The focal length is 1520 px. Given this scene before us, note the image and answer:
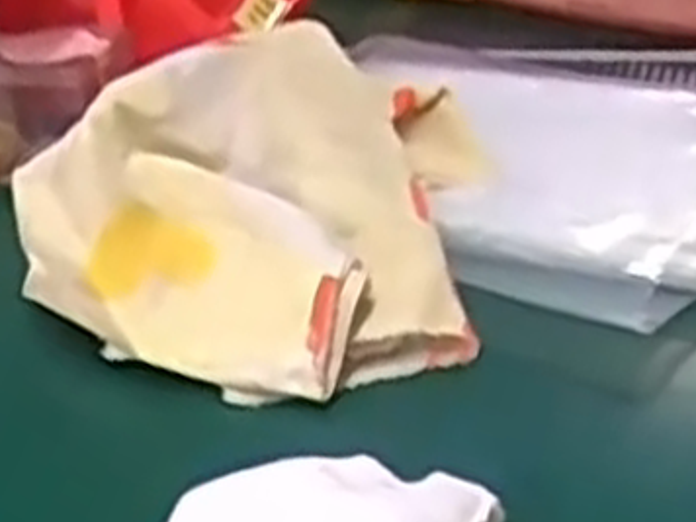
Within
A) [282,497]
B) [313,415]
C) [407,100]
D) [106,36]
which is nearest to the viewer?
[282,497]

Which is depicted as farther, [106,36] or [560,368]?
[106,36]

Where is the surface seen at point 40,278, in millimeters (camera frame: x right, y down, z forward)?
(-109, 6, 535)

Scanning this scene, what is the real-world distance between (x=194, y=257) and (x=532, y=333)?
11.9cm

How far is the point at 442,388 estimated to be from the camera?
512 mm

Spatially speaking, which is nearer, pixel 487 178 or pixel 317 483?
pixel 317 483

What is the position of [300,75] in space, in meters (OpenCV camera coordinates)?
(-0.018, -0.069, 0.572)

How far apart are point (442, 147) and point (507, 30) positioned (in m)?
0.20

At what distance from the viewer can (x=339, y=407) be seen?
1.661ft

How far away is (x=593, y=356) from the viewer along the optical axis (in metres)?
0.51

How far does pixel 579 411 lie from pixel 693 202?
0.11 meters

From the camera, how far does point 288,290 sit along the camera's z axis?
20.03 inches

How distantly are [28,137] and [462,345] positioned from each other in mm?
289

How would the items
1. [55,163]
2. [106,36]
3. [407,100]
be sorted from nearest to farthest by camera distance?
[55,163] → [407,100] → [106,36]

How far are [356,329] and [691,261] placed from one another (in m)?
0.12

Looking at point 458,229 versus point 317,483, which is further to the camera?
point 458,229

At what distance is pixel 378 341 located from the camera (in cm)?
50.4

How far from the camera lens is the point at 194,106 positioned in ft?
1.86

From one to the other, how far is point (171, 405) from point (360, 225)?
9.2 centimetres

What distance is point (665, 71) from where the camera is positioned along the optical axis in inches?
28.27

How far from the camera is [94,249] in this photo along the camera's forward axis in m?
0.53

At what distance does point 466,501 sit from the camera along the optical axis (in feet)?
1.34

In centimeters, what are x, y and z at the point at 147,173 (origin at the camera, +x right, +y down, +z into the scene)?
(-7.3, -3.2, 55.9)
